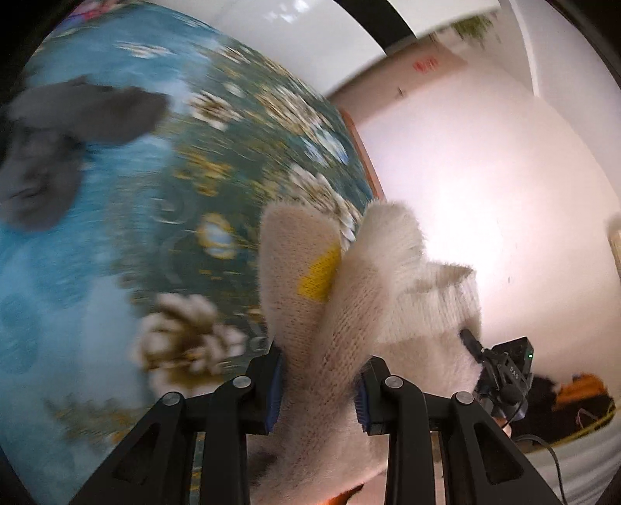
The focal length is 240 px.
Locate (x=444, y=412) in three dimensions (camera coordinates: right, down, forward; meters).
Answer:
(0.044, 0.047, 0.061)

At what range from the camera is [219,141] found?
1.478 ft

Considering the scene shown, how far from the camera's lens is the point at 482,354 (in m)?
0.22

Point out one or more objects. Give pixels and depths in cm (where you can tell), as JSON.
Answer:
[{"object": "grey crumpled garment", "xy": [58, 148]}, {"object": "cream fuzzy knitted sweater", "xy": [349, 295]}, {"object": "teal floral bedspread", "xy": [241, 163], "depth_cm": 47.7}]

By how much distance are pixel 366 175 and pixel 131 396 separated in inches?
46.99

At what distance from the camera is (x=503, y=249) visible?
148.9 centimetres

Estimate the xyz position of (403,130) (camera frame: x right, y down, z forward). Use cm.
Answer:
(99.5, -159.3, 218.8)

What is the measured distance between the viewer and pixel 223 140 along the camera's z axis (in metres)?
0.46

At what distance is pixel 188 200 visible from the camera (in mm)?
351

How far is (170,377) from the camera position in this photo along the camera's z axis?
0.24 m

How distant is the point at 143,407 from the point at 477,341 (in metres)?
0.41

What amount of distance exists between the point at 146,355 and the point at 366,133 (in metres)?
3.04

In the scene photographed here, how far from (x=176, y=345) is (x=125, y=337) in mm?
71

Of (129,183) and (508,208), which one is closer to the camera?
(129,183)

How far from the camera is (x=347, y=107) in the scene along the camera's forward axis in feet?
8.92

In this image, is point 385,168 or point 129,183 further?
point 385,168

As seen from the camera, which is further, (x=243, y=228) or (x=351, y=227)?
(x=351, y=227)

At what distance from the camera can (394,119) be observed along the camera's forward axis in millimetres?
2258
